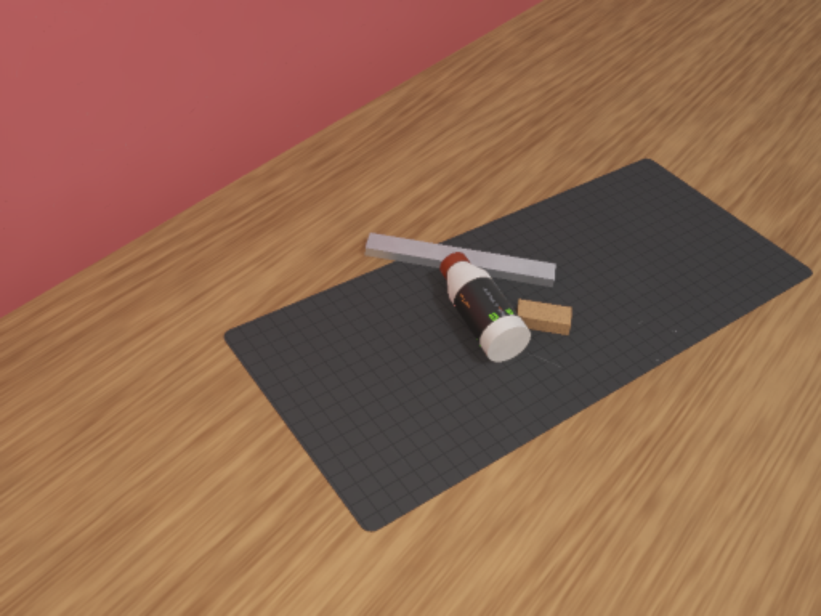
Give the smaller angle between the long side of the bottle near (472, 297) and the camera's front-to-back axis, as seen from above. 29 deg
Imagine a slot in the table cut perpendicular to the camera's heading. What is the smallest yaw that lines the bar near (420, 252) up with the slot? 9 deg
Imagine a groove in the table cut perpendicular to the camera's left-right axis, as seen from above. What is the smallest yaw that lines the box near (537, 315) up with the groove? 86 deg
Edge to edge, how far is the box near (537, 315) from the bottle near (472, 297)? 0.8 cm
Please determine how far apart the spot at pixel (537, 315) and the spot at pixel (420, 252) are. 14.4 cm
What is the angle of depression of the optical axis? 45 deg
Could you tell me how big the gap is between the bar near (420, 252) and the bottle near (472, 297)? 0.9 cm
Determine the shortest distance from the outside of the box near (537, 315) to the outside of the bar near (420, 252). 4.2 cm
